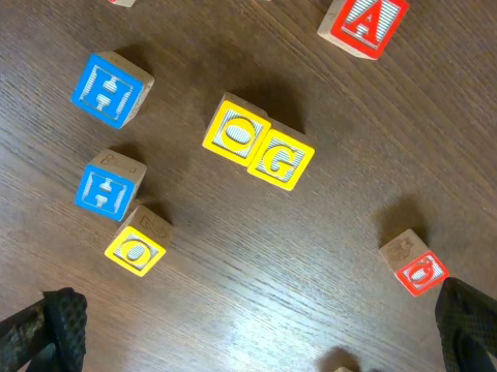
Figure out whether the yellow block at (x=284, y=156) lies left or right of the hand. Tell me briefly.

From what I can see, right.

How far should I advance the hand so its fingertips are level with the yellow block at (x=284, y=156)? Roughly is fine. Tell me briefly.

Around 116 mm forward.

